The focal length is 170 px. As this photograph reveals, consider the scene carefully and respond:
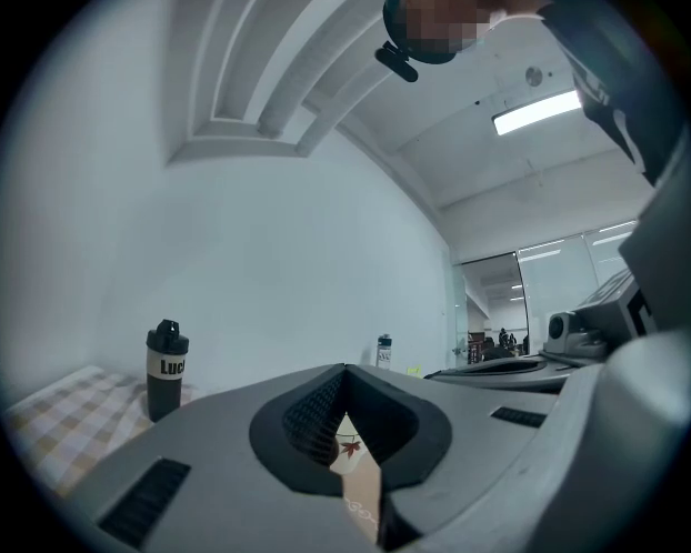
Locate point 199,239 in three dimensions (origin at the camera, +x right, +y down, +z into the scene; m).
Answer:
(-0.492, -0.126, 0.455)

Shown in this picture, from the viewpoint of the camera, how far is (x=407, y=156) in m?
2.00

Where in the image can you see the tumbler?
[166,372]

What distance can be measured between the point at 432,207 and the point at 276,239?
2.75 meters

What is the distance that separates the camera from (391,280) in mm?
1098

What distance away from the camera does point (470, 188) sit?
2260mm

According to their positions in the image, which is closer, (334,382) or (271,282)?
(334,382)

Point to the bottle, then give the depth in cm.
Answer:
[384, 351], 78.4 cm

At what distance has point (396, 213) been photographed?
1.33 m

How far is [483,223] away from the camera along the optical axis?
7.316 feet

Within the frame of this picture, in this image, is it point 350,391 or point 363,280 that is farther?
point 363,280

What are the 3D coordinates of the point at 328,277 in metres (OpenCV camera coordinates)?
(-0.080, 0.003, 0.770)

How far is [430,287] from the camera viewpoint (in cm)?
151.6

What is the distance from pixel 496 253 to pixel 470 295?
2068mm

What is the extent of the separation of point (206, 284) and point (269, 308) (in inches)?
9.09

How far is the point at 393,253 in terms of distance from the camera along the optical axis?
117.5 centimetres

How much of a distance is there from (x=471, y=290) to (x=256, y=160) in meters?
4.95

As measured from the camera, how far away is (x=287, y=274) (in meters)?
0.65

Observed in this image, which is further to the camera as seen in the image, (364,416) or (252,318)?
(252,318)
